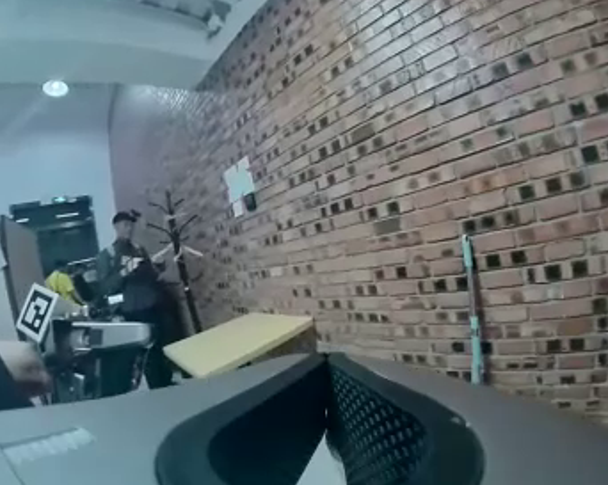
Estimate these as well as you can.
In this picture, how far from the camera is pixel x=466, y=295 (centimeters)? about 79.4 centimeters
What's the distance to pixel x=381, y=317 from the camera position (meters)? about 1.061 meters
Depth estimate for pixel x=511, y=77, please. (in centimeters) about 56.3 centimeters
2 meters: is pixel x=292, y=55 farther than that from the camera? no
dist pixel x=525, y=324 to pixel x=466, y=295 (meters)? about 0.210 meters
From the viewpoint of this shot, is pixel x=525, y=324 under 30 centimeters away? no
